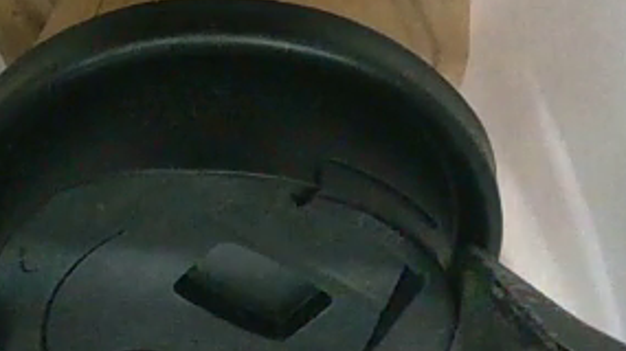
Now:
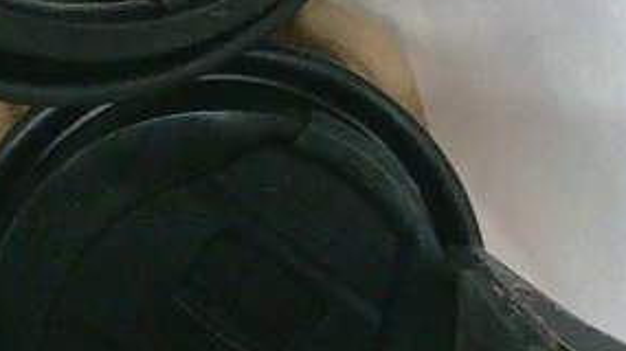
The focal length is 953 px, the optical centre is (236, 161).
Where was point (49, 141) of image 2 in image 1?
moved
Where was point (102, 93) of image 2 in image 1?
moved
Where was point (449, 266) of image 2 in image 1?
on the gripper
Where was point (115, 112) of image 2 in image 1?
moved
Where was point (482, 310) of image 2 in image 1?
on the gripper
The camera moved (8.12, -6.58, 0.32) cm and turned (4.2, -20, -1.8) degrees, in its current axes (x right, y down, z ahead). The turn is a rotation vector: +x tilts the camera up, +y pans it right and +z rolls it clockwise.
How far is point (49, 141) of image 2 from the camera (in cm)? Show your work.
Match in image 1: it moved, so can't triangulate
Depth by eye ≈ 13.4 cm
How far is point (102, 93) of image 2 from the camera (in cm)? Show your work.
Match in image 1: it moved, so can't triangulate
Depth by eye ≈ 12.5 cm
